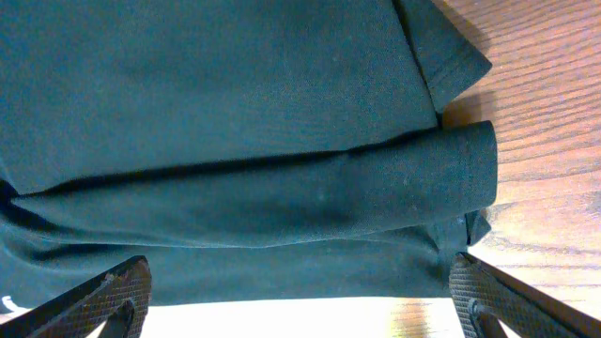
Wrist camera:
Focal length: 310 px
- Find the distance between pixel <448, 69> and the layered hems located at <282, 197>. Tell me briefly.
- I'd say 0.126 meters.
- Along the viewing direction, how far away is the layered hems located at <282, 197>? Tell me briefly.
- Estimated at 0.208 meters.
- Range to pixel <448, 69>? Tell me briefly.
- Its depth is about 0.163 meters.
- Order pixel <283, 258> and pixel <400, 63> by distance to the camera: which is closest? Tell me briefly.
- It looks like pixel <400, 63> is nearer.
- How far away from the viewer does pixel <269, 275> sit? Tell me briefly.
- Around 0.257 meters.
